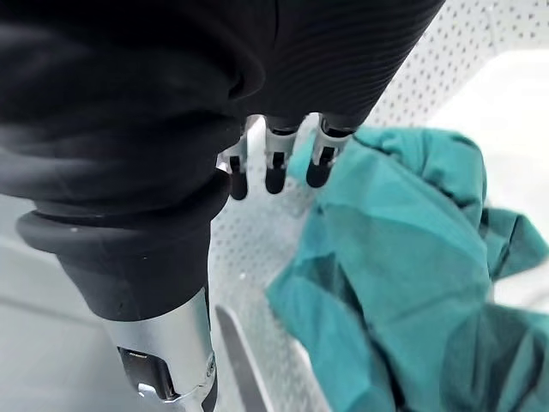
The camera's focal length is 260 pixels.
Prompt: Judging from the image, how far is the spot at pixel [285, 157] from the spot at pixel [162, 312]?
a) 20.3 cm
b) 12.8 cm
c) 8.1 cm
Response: b)

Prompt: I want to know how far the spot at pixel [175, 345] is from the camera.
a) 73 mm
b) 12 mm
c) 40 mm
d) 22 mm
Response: a)

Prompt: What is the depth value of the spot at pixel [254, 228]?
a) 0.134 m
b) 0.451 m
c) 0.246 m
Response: c)

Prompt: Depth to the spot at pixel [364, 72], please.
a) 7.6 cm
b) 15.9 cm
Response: a)

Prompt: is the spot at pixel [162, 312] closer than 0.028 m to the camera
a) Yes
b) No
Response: b)

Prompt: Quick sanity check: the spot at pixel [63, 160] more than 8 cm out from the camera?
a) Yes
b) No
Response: b)

